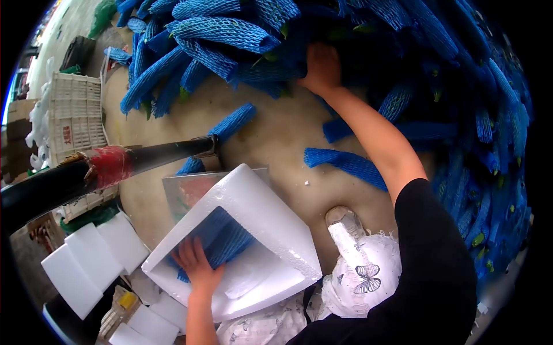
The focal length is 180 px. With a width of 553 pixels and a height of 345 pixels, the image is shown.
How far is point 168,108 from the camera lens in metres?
0.440

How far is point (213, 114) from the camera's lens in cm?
45.7

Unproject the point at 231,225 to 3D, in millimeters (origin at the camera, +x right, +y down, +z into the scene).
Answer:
(-71, 109, 309)

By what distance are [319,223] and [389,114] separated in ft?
1.136

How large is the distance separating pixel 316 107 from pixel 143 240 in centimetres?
83.6

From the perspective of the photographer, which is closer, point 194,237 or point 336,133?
point 194,237

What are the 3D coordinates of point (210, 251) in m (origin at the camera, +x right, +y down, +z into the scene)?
(-0.122, 0.175, 0.323)

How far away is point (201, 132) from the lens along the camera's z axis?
46.7cm

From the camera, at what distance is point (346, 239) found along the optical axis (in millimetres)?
249

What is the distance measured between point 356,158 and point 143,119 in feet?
2.131

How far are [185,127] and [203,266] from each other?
1.228 feet

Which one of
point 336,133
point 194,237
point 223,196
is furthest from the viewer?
point 336,133

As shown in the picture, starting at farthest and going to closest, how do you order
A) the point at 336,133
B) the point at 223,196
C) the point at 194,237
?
1. the point at 336,133
2. the point at 194,237
3. the point at 223,196

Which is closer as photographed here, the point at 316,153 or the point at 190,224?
the point at 190,224

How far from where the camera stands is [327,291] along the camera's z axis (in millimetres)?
213

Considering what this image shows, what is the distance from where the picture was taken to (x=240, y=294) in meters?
0.310

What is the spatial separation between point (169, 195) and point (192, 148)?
0.219 m

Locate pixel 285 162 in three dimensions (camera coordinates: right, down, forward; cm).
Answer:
(4.2, -1.3, 45.8)

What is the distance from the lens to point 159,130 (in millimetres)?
468

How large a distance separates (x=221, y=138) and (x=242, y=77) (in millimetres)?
160

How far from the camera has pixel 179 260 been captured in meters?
0.314

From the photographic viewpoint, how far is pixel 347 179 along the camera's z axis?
1.432 feet
